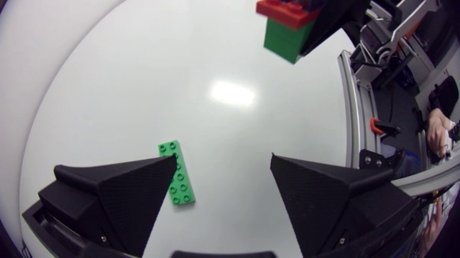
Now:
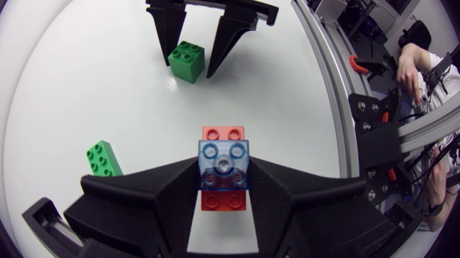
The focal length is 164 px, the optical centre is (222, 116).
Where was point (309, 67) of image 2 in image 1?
[338, 121]
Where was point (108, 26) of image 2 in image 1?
[184, 40]
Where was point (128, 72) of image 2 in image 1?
[204, 92]
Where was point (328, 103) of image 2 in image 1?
[345, 152]
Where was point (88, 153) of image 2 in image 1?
[162, 147]
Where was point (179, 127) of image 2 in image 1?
[240, 147]
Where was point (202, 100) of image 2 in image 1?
[259, 131]
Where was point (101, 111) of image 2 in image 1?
[176, 116]
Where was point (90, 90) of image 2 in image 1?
[165, 95]
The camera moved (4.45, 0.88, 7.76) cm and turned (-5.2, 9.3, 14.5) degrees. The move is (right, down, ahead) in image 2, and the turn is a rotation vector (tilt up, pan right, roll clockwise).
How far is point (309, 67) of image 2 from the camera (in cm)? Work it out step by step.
Same point in image 1: (338, 121)
Lens distortion: too large to triangulate
Estimated depth: about 22.9 cm
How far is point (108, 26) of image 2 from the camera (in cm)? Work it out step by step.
Same point in image 1: (184, 40)
Lens distortion: too large to triangulate
Estimated depth: about 24.0 cm
